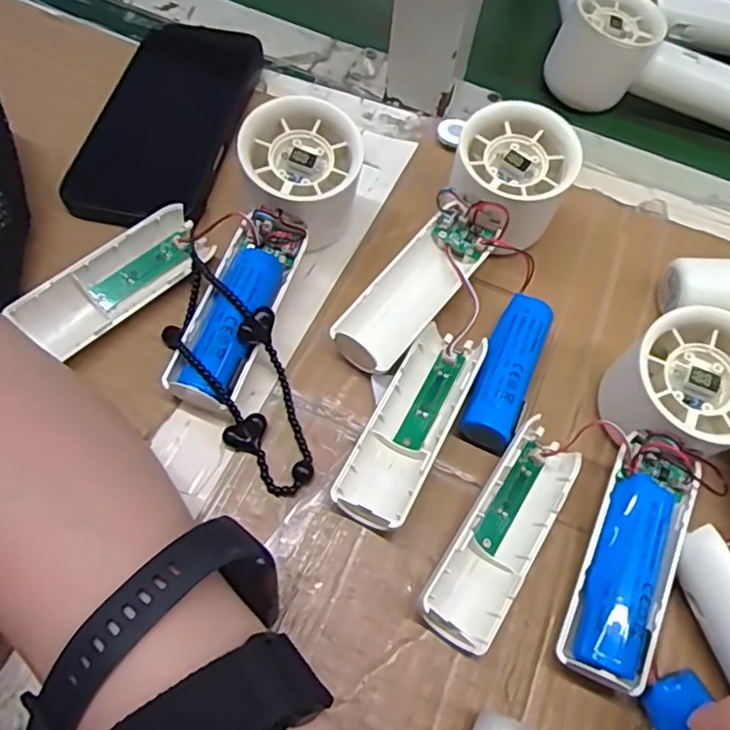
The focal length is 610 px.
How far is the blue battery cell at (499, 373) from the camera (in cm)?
28.3
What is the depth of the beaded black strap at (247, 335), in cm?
27.3
